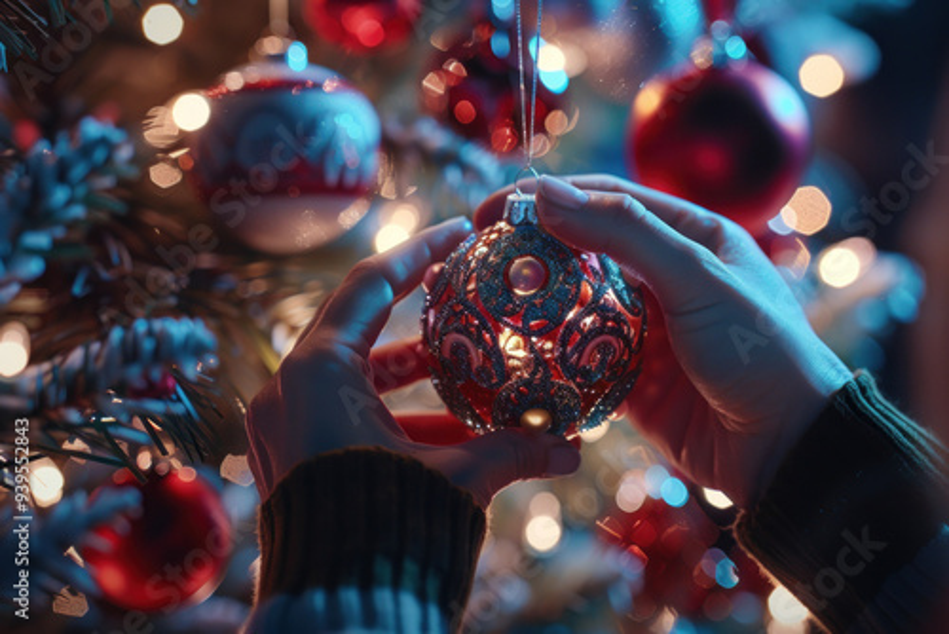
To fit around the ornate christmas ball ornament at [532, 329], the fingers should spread eight centimetres.
